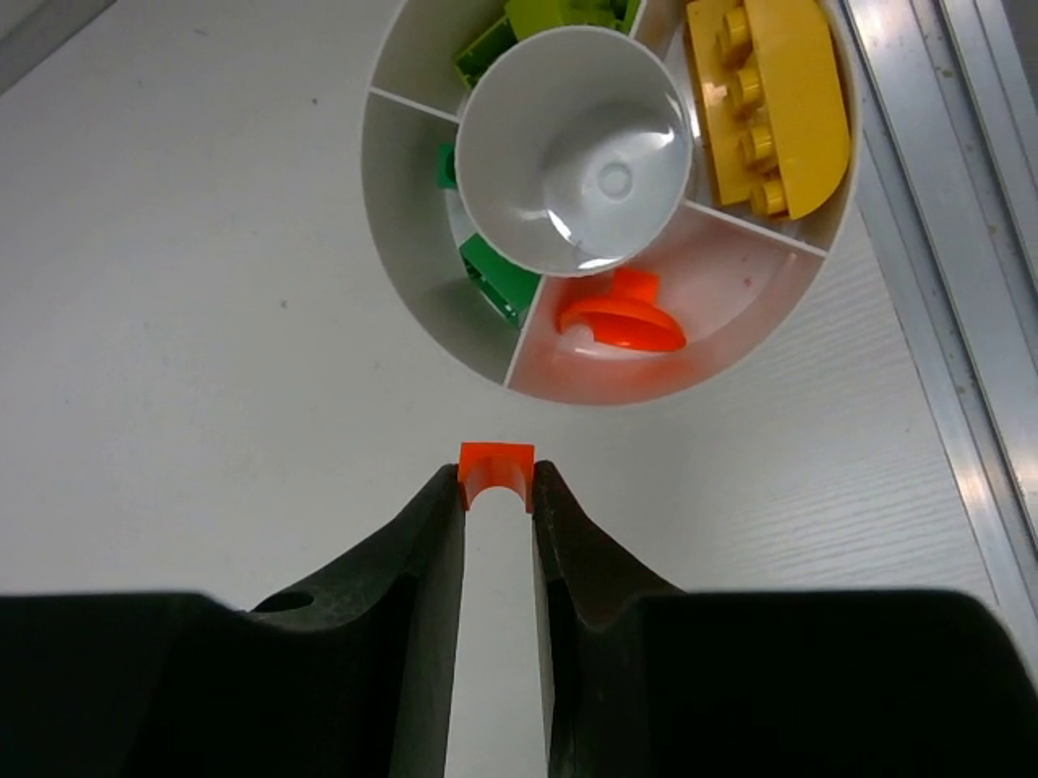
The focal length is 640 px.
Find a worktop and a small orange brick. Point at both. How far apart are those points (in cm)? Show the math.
Worktop: pixel (195, 324), depth ~ 35.1 cm
Small orange brick: pixel (497, 467), depth ~ 13.8 cm
Offset in the image plane ~ 18.3 cm
Depth offset = 35.1 - 13.8 = 21.3 cm
Total distance = sqrt(offset in the image plane**2 + depth offset**2) = sqrt(18.3**2 + 21.3**2) = 28.1 cm
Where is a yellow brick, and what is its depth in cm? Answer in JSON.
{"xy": [771, 106], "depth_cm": 17.5}
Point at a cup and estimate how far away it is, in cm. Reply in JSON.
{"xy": [610, 156], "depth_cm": 25.1}
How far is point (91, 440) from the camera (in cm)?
39.1
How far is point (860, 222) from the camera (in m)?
0.256
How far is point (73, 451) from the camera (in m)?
0.397
